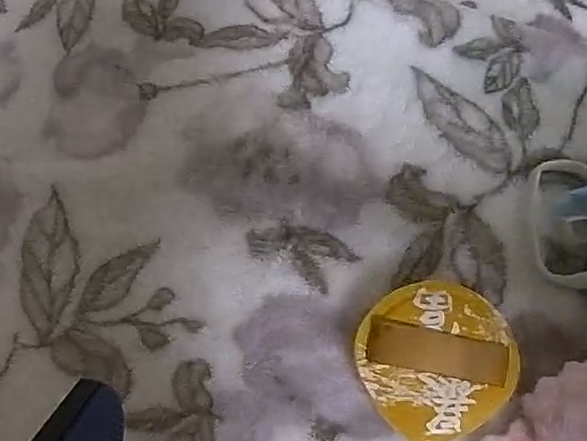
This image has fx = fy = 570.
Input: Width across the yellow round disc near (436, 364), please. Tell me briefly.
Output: Maybe 0.05 m.
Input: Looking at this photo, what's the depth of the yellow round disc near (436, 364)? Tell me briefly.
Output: Maybe 0.17 m.
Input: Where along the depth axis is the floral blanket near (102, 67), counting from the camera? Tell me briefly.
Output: 0.22 m, roughly.
